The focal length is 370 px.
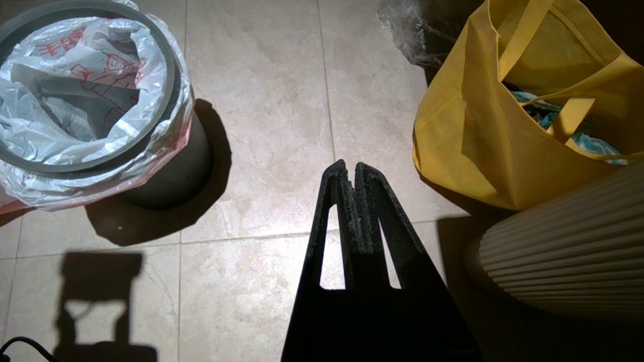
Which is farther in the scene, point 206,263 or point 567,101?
point 206,263

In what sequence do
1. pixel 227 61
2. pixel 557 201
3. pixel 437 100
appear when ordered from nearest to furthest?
pixel 557 201
pixel 437 100
pixel 227 61

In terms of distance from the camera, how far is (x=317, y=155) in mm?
746

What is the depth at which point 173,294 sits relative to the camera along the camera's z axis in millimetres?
665

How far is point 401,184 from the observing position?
73.2cm

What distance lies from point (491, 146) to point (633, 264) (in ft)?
0.88

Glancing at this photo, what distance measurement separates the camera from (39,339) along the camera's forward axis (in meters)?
0.66

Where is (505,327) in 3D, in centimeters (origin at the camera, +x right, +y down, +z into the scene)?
(32.6, 26.1, 65.1)

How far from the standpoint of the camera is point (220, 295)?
0.66 m

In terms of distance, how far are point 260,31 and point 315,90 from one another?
20.0 centimetres

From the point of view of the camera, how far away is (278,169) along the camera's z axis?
737 mm

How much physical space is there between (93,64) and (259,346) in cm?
50.5

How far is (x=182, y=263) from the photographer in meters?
0.68

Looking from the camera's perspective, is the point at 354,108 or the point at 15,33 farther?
the point at 354,108

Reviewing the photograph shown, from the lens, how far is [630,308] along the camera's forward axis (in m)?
0.38

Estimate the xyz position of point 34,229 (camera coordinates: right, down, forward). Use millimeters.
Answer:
(-554, 94, 709)

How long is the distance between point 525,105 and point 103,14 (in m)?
0.59

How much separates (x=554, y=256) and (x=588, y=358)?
36.0cm

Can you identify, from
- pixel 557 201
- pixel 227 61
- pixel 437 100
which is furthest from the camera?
pixel 227 61

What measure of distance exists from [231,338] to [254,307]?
0.06 metres

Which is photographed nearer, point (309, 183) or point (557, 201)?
point (557, 201)

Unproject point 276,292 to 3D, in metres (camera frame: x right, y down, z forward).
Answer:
(-0.084, 0.201, 0.667)

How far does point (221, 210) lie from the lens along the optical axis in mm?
715
